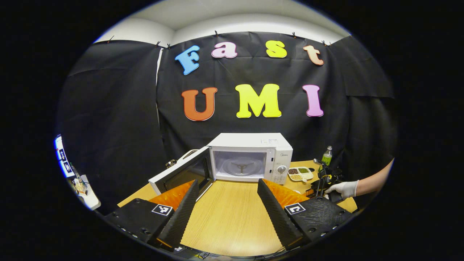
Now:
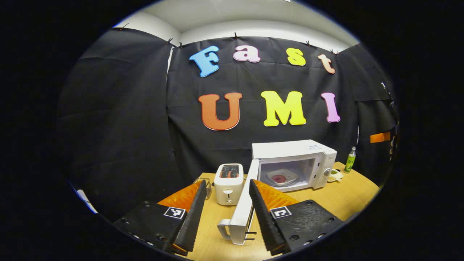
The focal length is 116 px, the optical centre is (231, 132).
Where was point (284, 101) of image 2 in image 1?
[258, 94]
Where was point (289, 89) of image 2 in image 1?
[265, 82]
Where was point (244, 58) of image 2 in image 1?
[221, 55]
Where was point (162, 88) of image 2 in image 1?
[152, 87]
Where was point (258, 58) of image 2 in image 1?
[235, 54]
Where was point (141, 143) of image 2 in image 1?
[136, 132]
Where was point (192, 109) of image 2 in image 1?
[177, 103]
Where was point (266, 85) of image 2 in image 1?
[241, 79]
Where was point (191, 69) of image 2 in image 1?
[177, 68]
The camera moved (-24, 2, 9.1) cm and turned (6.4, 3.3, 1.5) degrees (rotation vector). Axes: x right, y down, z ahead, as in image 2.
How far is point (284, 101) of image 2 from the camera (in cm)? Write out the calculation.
Match in image 1: (258, 94)
Lens distortion: too large to triangulate
Depth ≈ 76.4 cm
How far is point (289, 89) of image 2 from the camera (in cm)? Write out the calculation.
Match in image 1: (265, 82)
Lens distortion: too large to triangulate
Depth ≈ 75.0 cm
